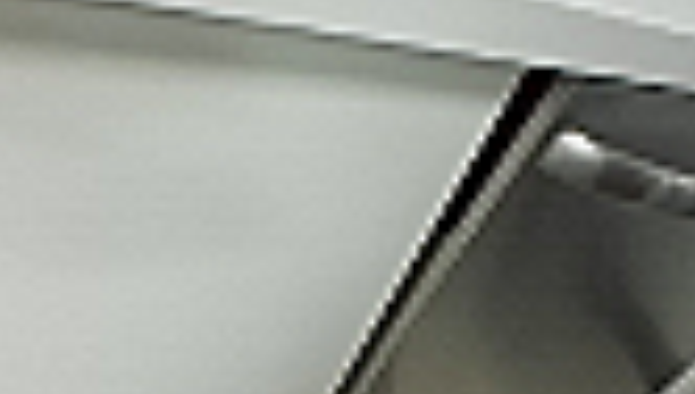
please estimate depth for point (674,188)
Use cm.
50.5cm.
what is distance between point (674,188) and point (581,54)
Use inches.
5.7in.
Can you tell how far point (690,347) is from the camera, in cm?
96.7cm.
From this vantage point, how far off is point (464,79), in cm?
43.9cm.
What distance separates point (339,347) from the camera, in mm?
603mm.
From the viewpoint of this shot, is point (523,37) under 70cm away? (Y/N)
Y.
